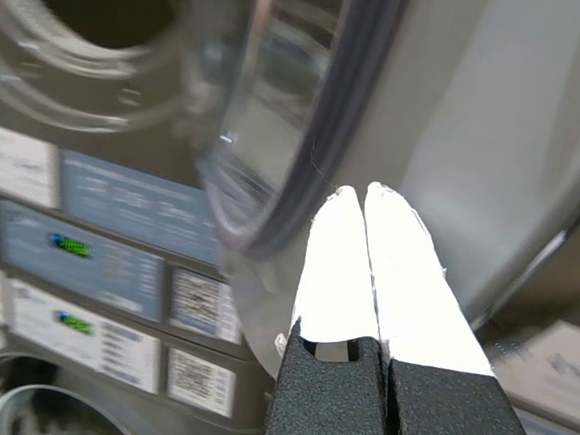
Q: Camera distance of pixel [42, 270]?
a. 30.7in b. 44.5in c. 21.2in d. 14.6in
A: a. 30.7in
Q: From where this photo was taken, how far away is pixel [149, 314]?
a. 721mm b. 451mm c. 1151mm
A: a. 721mm
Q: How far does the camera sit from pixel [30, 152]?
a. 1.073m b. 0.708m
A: b. 0.708m
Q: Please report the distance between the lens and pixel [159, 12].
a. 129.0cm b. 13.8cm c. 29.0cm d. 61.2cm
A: d. 61.2cm
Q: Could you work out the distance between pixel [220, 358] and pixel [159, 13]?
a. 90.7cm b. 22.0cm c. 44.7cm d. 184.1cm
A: c. 44.7cm
